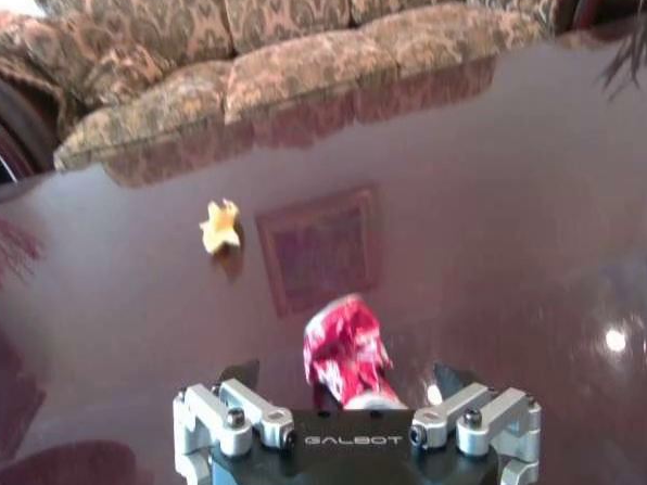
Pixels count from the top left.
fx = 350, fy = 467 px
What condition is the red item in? Crumpled and crushed
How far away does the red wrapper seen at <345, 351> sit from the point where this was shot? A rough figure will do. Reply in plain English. Approximately 27 centimetres.
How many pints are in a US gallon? Eight pints
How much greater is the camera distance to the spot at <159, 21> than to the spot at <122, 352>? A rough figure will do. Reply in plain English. The spot at <159, 21> is farther by 114 centimetres.
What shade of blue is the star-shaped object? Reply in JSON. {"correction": "The star-shaped object is not blue", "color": "yellow"}
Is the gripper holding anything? The gripper's jaws are open around the near end of a crumpled red object, but it doesn't clearly have a grip on it.
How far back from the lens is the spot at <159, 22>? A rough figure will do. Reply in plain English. About 150 centimetres.
